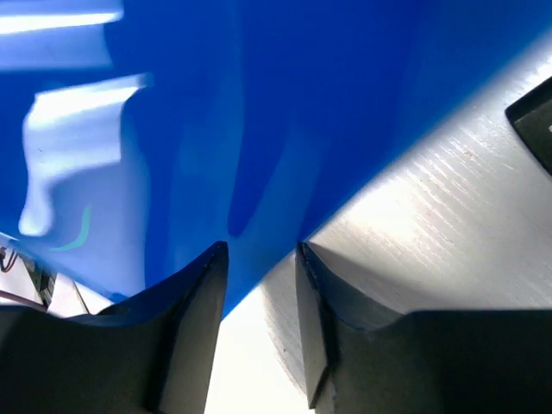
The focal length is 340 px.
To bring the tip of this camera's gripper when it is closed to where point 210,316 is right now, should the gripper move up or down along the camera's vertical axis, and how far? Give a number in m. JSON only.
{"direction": "down", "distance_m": 0.018}

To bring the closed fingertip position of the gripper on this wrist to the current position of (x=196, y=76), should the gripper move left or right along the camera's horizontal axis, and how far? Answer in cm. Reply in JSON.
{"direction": "left", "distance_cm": 2.9}

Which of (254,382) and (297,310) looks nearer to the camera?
(297,310)

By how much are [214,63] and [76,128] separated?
0.401 ft

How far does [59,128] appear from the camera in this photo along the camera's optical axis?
0.223m

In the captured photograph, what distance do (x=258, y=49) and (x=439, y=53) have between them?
0.065 metres

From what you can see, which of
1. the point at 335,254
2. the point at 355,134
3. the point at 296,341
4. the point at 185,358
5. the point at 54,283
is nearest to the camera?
the point at 185,358

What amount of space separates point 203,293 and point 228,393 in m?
0.136

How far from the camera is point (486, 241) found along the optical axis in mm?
103

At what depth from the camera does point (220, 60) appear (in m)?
0.140

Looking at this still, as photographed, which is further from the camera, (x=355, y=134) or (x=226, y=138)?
(x=226, y=138)

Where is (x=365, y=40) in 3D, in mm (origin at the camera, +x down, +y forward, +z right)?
(-54, 106, 28)

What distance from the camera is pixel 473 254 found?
10.6 cm

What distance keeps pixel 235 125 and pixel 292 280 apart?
0.074 m

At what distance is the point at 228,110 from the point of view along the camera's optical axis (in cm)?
14.5

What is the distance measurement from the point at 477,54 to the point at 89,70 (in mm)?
191

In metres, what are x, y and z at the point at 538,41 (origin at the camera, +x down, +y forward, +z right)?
(-0.044, 0.087, 0.068)

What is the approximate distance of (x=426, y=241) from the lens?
11.4cm

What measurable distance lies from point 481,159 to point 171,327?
9.7cm

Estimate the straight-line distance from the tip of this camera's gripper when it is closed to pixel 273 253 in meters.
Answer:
0.008

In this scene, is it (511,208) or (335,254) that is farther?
(335,254)

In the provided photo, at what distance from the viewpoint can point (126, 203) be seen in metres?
0.207

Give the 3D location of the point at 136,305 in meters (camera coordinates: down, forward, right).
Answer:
(0.022, 0.079, -0.033)

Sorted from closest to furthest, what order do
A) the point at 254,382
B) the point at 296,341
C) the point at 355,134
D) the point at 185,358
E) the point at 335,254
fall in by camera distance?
the point at 185,358 < the point at 355,134 < the point at 335,254 < the point at 296,341 < the point at 254,382

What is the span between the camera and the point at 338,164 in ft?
0.407

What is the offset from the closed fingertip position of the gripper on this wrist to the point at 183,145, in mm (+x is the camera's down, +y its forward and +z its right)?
(-49, 17, -39)

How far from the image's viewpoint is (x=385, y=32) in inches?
4.00
